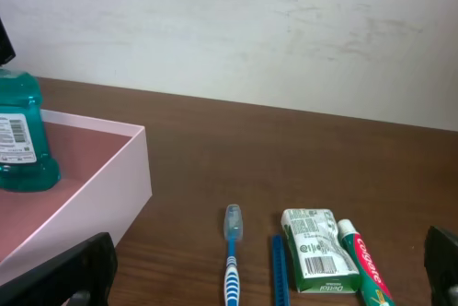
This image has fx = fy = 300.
Question: Name the side of the blue comb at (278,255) where the teal bottle at (17,163) is, right or left.
Answer: Left

Question: Which side should I shove the teal bottle at (17,163) from, right or left, so it slides out of the frame across the closer side edge?
Answer: Right

Question: Which side of the toothpaste tube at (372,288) is its near side to the gripper, right or left, as the camera sees it?
Answer: Left

Question: If you read the image row by row starting at the bottom edge, which of the teal bottle at (17,163) or the toothpaste tube comes up first?
Answer: The toothpaste tube

Question: Is the x-value of the blue comb larger than that of the toothpaste tube in the image?
Answer: No

